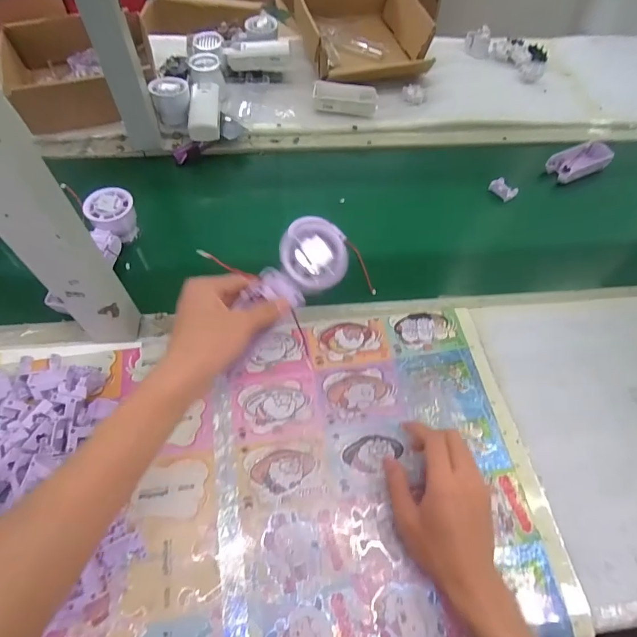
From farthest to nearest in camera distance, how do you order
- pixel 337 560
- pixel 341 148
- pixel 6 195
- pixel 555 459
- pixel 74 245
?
pixel 341 148
pixel 555 459
pixel 337 560
pixel 74 245
pixel 6 195

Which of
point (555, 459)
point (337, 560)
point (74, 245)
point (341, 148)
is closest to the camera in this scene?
point (74, 245)

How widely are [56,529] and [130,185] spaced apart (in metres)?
0.55

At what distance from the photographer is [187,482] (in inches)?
15.48

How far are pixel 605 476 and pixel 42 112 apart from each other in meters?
0.90

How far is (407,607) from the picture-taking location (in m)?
0.35

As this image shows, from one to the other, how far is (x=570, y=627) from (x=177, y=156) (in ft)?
2.37

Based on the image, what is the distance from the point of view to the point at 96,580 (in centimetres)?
34.4

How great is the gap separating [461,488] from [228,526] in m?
0.21

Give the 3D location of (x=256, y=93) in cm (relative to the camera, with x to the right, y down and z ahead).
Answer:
(-10.8, -38.9, 71.3)

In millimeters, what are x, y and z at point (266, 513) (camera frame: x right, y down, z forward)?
(-48, 182, 384)

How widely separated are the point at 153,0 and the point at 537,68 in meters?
0.97

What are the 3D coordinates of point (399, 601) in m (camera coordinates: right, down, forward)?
(0.070, 0.245, 0.356)

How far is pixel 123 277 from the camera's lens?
0.54 metres

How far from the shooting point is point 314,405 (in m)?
0.44

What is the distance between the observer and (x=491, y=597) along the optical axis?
32.6 cm

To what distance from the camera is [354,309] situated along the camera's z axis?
515 millimetres

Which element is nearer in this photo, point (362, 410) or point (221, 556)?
point (221, 556)

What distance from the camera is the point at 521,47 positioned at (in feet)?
2.69

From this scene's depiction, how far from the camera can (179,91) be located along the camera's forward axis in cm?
62.3

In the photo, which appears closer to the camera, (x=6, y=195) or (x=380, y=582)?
(x=6, y=195)

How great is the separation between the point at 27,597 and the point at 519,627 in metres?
0.34

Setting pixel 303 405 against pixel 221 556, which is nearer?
pixel 221 556
